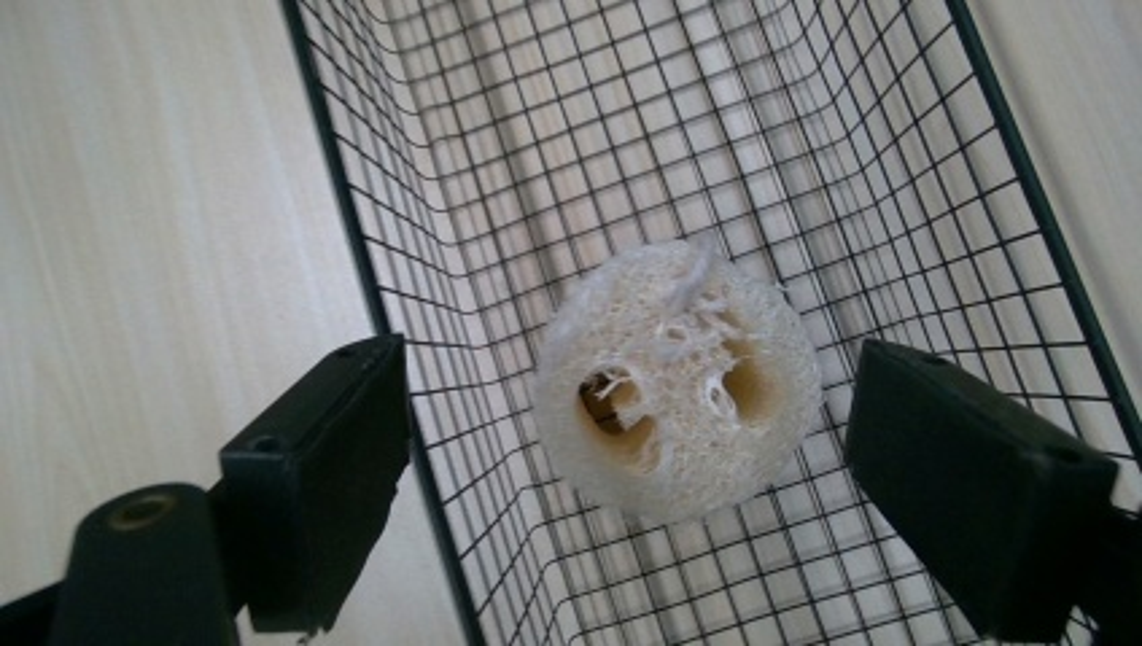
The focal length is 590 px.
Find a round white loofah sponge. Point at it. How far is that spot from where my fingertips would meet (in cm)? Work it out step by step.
Where the fingertips would meet: at (616, 356), depth ≈ 11.2 cm
Round white loofah sponge: at (680, 380), depth ≈ 12.6 cm
Forward = object depth − fingertip depth = 12.6 − 11.2 = 1.4 cm
Right of the fingertips ≈ 1.5 cm
Down from the fingertips ≈ 0.6 cm
Straight-line distance = √(forward² + right² + down²) = √(1.4² + 1.5² + 0.6²) = 2.1 cm
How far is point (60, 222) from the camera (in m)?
0.236
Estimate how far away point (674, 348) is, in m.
0.125
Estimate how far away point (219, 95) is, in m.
0.232
